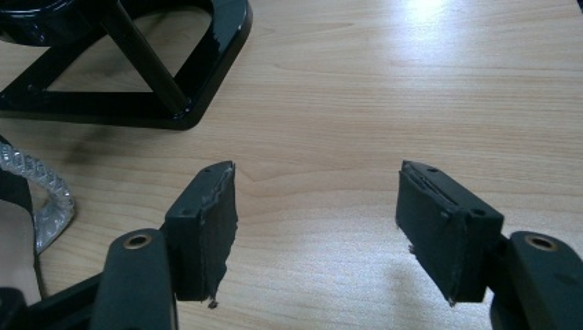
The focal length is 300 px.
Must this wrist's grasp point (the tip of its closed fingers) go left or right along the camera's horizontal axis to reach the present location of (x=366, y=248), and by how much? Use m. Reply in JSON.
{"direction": "right", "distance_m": 0.030}

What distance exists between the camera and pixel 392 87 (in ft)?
0.69

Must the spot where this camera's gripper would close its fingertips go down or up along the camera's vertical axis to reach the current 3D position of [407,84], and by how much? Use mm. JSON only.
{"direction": "up", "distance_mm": 62}

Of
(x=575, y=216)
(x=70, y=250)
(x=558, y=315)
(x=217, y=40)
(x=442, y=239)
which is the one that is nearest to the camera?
(x=558, y=315)

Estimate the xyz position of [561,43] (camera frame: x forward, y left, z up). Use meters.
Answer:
(0.196, -0.178, 0.080)

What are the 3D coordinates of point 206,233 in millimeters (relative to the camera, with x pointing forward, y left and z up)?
(71, 20, -16)

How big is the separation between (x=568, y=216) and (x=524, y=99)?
0.08m

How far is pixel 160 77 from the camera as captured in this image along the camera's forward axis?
0.21 metres

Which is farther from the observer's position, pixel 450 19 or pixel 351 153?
pixel 450 19

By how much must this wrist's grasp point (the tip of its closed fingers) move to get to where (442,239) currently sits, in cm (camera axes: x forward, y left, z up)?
(-3.6, -3.0, -1.3)

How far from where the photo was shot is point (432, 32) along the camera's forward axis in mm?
231

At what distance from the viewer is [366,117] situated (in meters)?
0.20

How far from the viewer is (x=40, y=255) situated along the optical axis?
0.653 ft

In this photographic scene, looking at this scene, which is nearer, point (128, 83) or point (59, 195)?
point (59, 195)

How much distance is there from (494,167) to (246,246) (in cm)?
14.2

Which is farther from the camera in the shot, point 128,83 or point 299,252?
point 128,83

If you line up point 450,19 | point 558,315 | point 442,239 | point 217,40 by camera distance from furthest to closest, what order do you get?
point 217,40
point 450,19
point 442,239
point 558,315

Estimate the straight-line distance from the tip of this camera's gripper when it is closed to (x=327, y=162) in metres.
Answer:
0.08

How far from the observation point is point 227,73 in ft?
0.87

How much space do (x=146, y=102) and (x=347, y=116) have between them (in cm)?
16.6

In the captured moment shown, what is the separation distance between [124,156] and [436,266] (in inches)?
9.17

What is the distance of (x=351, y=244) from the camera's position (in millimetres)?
155

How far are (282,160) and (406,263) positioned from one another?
95 mm

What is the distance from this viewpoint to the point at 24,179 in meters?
0.22

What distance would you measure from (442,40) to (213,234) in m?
0.23

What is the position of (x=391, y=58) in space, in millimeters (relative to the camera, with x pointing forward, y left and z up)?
(225, -76, 80)

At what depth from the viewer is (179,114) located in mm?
229
